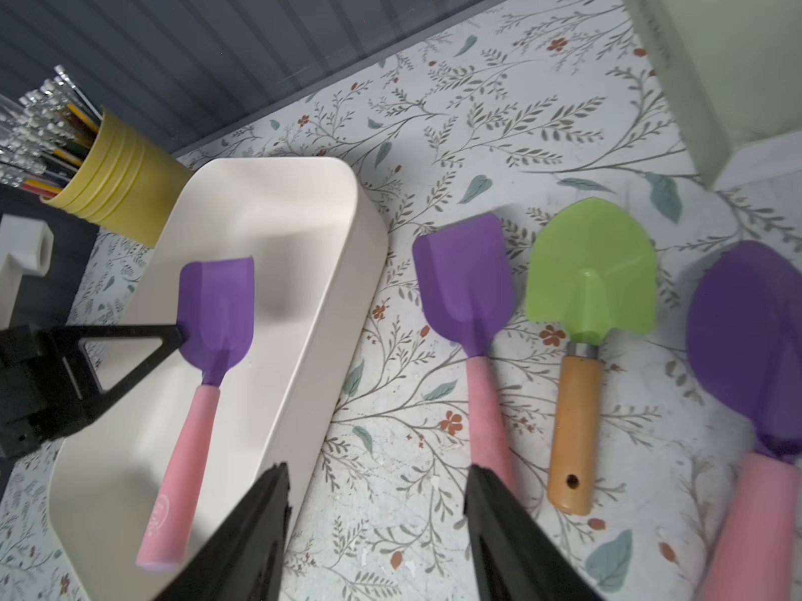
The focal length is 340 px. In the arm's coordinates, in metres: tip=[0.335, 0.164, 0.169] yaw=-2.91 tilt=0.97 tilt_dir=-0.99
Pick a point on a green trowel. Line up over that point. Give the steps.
Green trowel: at (591, 289)
Where the gripper would land: (490, 471)
Error right in the image ~ 0.079 m
Error up in the image ~ 0.101 m
Image right, in the arm's axes = (cos(yaw), sin(yaw)) = (cos(-2.91), sin(-2.91)) = (-0.973, -0.230)
Image up, in the arm's axes = (-sin(yaw), cos(yaw)) = (0.230, -0.973)
Move = error right * image right + error up * image up = 0.079 * (-0.973, -0.230) + 0.101 * (0.230, -0.973) = (-0.054, -0.116) m
Goal = tip + move = (0.335, 0.164) + (-0.054, -0.116) = (0.281, 0.048) m
Distance to move = sqrt((-0.054)**2 + (-0.116)**2) = 0.128 m
Lined up before the move (within 0.02 m)? 0.128 >= 0.02, so no
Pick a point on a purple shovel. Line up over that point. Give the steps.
Purple shovel: at (217, 284)
Where the gripper would land: (490, 471)
Error right in the image ~ -0.177 m
Error up in the image ~ 0.122 m
Image right, in the arm's axes = (cos(yaw), sin(yaw)) = (cos(-2.91), sin(-2.91)) = (-0.973, -0.230)
Image up, in the arm's axes = (-sin(yaw), cos(yaw)) = (0.230, -0.973)
Move = error right * image right + error up * image up = -0.177 * (-0.973, -0.230) + 0.122 * (0.230, -0.973) = (0.200, -0.078) m
Goal = tip + move = (0.335, 0.164) + (0.200, -0.078) = (0.535, 0.086) m
Distance to move = sqrt(0.200**2 + (-0.078)**2) = 0.215 m
Lined up before the move (within 0.02 m)? 0.215 >= 0.02, so no
